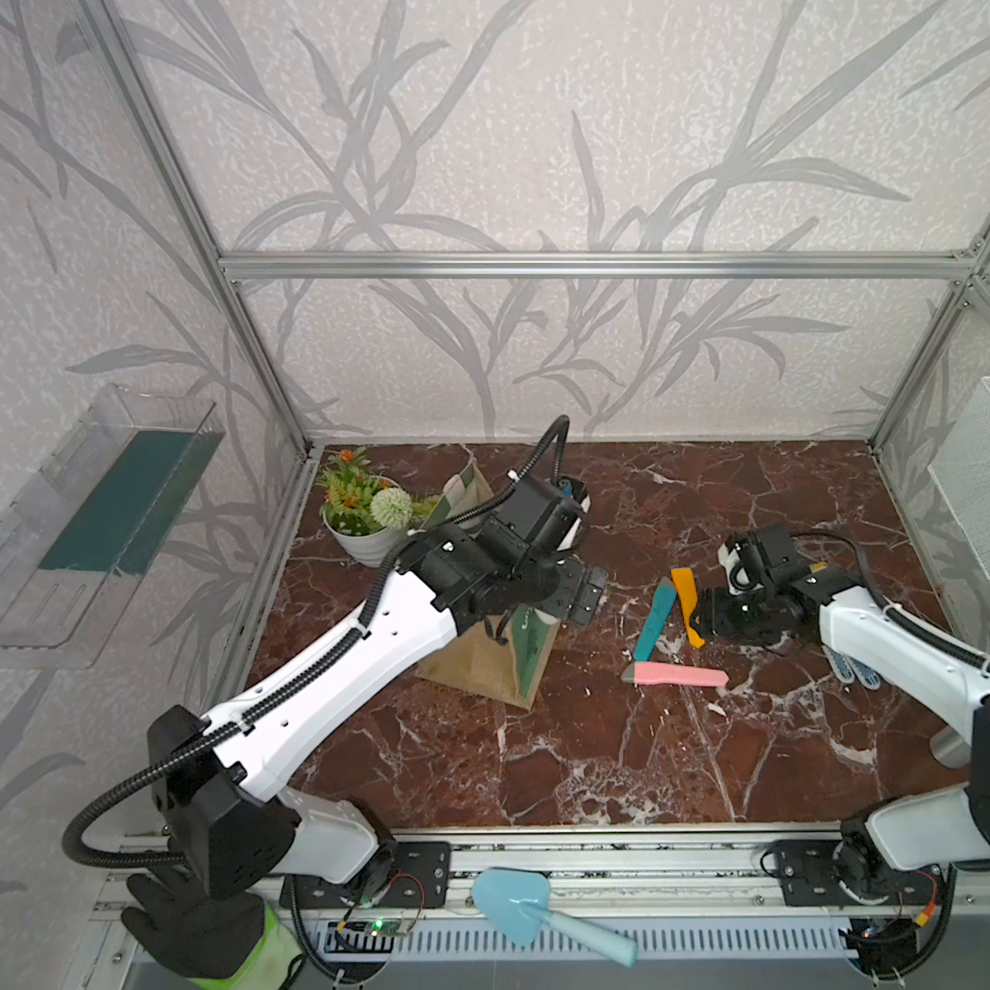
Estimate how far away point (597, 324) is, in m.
1.07
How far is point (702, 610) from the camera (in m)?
0.81
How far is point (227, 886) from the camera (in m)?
0.43
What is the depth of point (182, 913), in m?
0.71
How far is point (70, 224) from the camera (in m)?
0.70
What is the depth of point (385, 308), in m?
1.04
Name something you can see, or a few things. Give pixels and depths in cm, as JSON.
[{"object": "pink utility knife lying crosswise", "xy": [636, 671], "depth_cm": 91.2}, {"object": "black green rubber glove", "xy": [275, 957], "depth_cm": 69.6}]
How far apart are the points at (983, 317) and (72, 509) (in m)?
1.28
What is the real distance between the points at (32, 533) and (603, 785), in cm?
73.6
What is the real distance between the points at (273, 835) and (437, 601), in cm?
19.8
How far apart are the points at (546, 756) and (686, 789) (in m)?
0.20
